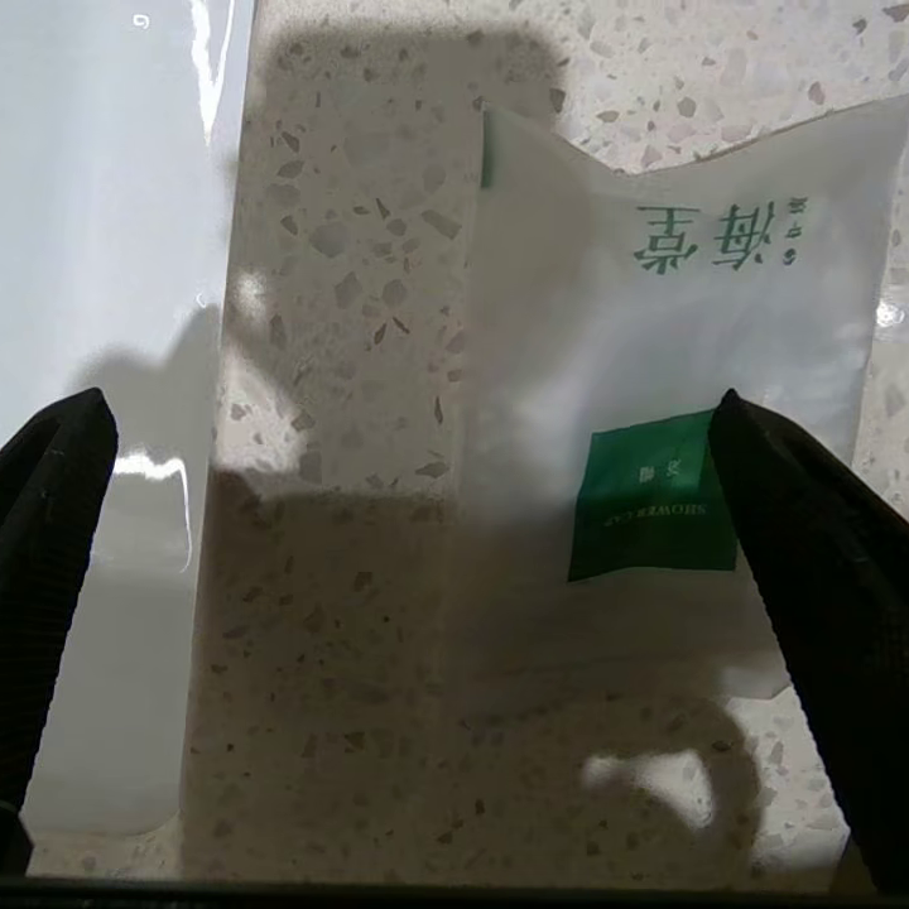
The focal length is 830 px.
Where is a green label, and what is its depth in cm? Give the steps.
Location: (653, 513)
Edges: (577, 499), (719, 490)
Size in pixels = √((719 − 577)² + (499 − 490)²) = 142 px
True size ≈ 2.2 cm
Depth = focal length × true size ÷ size in pixels = 830 × 2.2 ÷ 142 = 12.9 cm
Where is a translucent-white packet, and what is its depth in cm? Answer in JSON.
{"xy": [676, 285], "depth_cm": 12.4}
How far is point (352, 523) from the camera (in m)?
0.139
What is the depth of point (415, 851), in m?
0.157
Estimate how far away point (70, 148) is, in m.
0.255
